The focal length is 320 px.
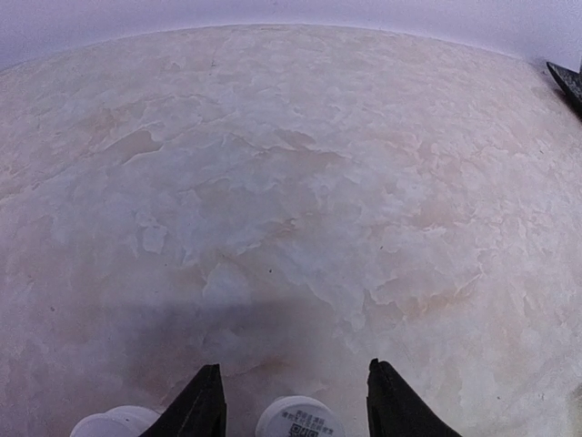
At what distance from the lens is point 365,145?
0.22m

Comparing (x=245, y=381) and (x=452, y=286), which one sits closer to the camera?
(x=245, y=381)

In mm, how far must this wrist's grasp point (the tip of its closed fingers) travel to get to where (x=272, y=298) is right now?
62

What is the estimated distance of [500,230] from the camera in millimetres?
190

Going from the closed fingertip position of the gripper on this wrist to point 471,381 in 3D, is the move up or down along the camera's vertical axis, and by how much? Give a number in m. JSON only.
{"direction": "down", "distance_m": 0.034}

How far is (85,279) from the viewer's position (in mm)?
146

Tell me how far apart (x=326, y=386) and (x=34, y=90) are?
0.36 meters

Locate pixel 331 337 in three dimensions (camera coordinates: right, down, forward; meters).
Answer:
(0.019, 0.056, 0.145)

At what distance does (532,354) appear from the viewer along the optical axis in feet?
0.47

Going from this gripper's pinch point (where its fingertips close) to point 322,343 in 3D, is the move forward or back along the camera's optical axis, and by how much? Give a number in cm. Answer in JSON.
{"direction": "forward", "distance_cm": 4.9}

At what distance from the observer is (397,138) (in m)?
0.23

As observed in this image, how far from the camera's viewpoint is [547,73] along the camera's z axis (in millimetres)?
393

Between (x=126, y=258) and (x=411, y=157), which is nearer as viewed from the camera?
(x=126, y=258)

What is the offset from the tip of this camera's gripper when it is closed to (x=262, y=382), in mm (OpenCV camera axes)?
(-14, 22, 36)

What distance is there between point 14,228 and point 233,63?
0.23 m

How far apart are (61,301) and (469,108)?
359 millimetres

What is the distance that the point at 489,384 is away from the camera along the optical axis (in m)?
0.13

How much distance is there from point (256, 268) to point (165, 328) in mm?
55

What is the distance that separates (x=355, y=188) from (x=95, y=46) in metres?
0.33

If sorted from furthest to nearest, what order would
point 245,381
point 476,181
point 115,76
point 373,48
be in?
point 373,48
point 115,76
point 476,181
point 245,381

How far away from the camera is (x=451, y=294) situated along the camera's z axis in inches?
6.36

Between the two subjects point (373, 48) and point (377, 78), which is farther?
point (373, 48)

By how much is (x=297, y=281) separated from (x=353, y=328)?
0.04 meters

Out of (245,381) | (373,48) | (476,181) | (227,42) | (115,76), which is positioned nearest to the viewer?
(245,381)

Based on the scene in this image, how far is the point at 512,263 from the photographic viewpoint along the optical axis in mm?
176

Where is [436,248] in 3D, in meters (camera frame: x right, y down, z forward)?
(0.086, 0.018, 0.177)

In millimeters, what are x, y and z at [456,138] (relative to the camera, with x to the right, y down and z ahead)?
(136, -66, 237)
